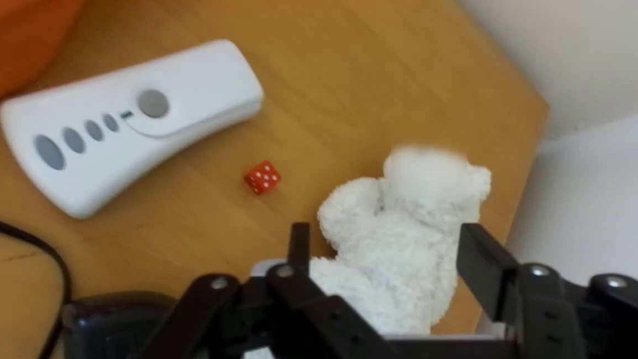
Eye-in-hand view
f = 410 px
What is the distance between the white remote at [133, 122] and the white toy bear at [405, 256], measured point to point? No need to be exact. Use a full sentence.
The Euclidean distance from the white remote to the white toy bear measures 17 centimeters.
Tell me the width of the red die in the real world. No need to be exact. Use a full sentence.
To fit around the red die, the fingers should spread 2 centimeters.
Which is further off, the white toy bear or the white remote? Use a full sentence.
Looking at the white toy bear and the white remote, the one further back is the white toy bear.
